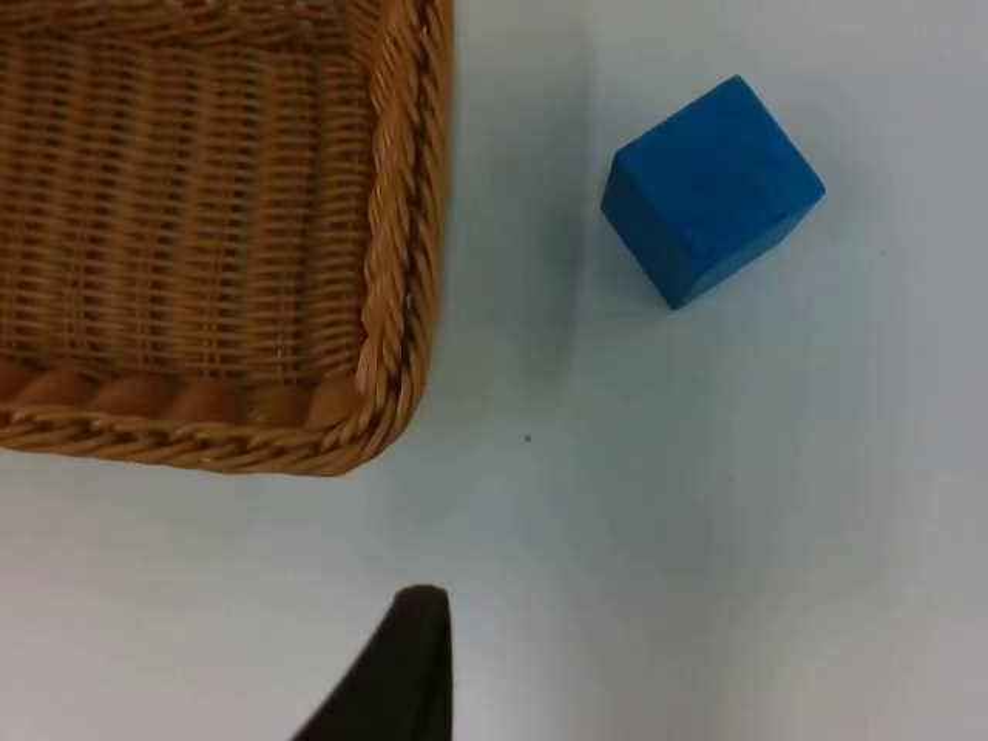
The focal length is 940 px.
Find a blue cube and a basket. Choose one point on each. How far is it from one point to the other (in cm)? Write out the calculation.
Blue cube: at (710, 189), depth ≈ 30.8 cm
Basket: at (394, 232), depth ≈ 29.3 cm
Offset in the image plane ≈ 10.3 cm
Depth offset = 30.8 − 29.3 = 1.5 cm
Distance = √(offset in the image plane² + depth offset²) = √(10.3² + 1.5²) = 10.4 cm
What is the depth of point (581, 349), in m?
0.350
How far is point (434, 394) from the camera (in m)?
0.347
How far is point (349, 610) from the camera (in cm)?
33.5
